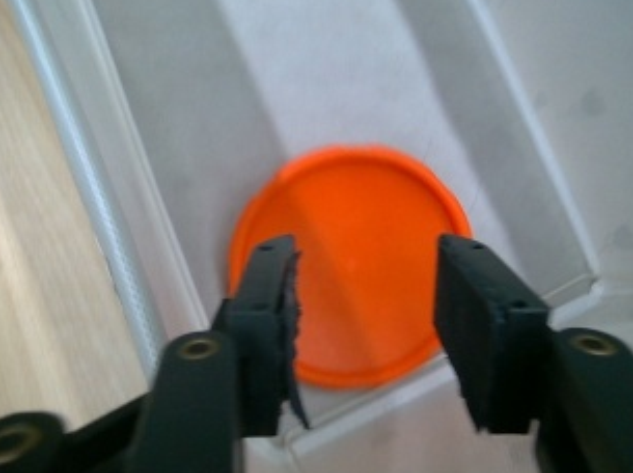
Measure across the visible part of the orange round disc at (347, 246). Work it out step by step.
Physical span ≈ 15.8 cm
Opposite edges: (309, 382), (378, 143)
Span in the image = √((378 - 309)² + (382 - 143)²) = 249 px
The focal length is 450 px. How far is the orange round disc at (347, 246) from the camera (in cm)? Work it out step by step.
Depth = focal length × physical span / span in the image = 450 × 15.8 / 249 = 28.6 cm
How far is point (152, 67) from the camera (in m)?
0.30
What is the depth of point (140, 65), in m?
0.29
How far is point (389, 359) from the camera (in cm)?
29.1
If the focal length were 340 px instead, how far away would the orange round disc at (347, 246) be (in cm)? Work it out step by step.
Depth = focal length × physical span / span in the image = 340 × 15.8 / 249 = 21.6 cm
